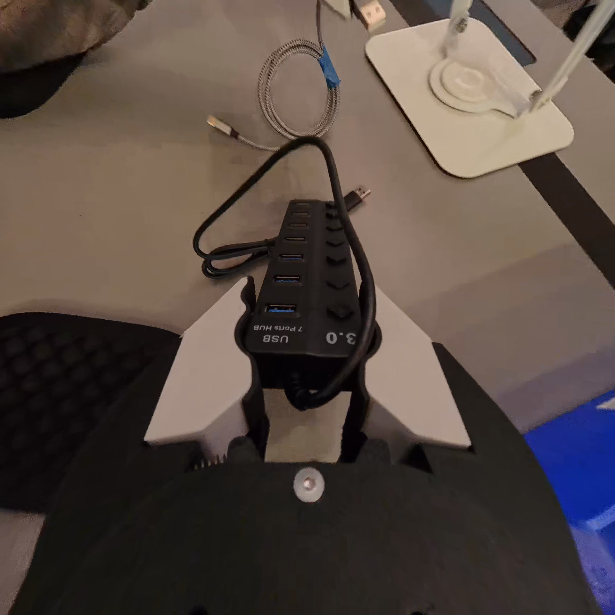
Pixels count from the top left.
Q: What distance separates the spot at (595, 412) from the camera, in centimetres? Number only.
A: 18.1
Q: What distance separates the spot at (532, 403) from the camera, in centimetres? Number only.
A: 20.4
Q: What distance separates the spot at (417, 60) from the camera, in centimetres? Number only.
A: 30.8
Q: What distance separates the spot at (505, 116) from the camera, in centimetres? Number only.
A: 28.6
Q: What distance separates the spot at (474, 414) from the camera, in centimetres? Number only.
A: 6.7
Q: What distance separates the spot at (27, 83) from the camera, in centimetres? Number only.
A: 26.8
